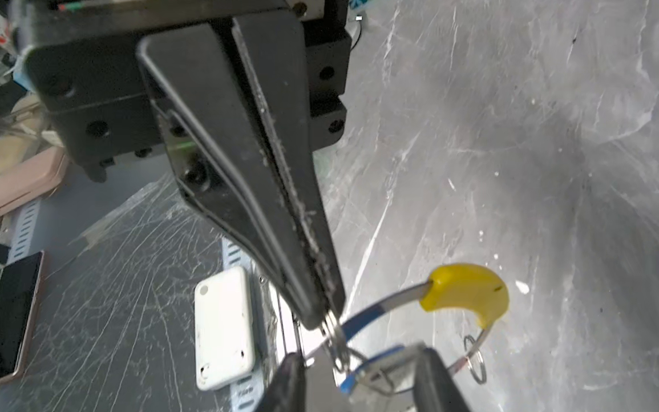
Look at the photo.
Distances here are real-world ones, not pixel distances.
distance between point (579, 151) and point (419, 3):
13.3 in.
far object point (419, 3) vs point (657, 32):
Point (419, 3).
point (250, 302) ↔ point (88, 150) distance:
13.6 in.
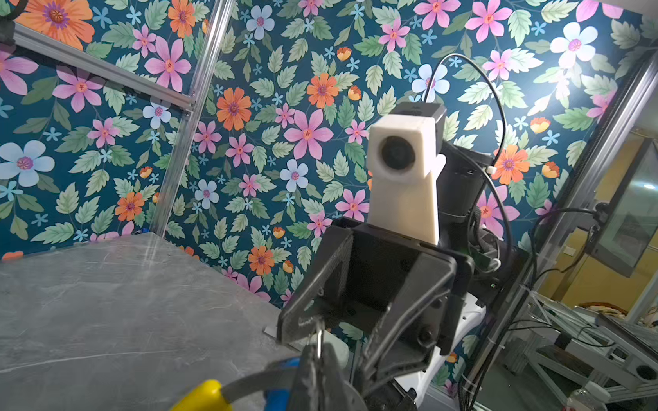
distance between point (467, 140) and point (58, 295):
36.4 in.
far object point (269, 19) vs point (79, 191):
Point (269, 19).
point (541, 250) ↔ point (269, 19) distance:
35.4 in.
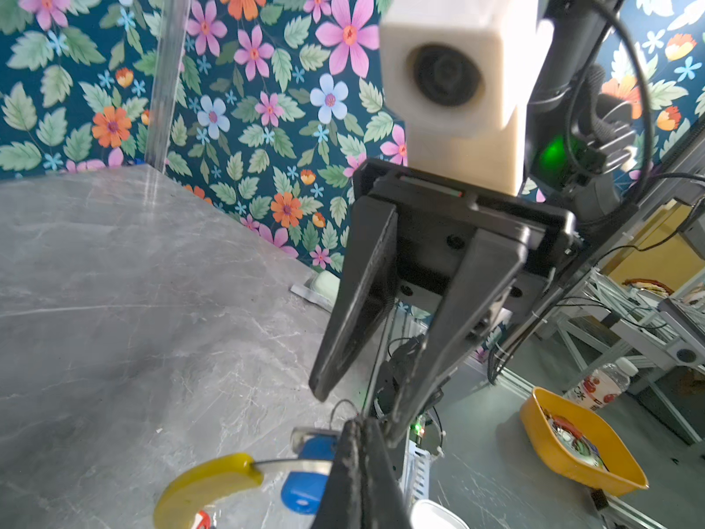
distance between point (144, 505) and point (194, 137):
28.8 in.
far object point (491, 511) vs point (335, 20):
Point (335, 20).
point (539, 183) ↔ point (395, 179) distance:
5.3 in.
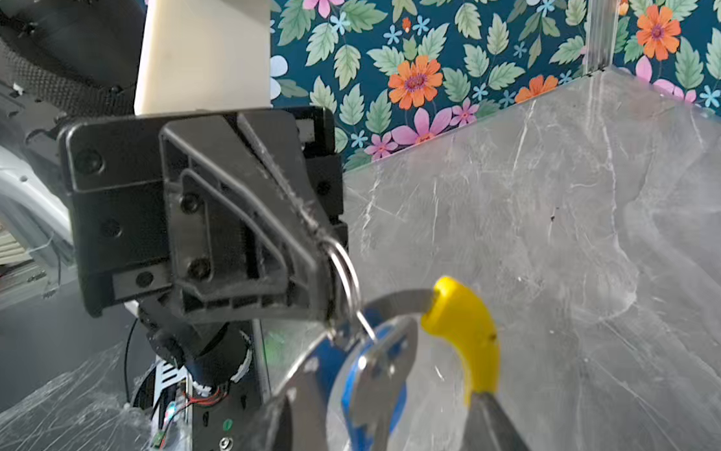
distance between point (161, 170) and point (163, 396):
17.3 in.
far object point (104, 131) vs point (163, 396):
Point (163, 396).
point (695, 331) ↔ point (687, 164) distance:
10.2 in.
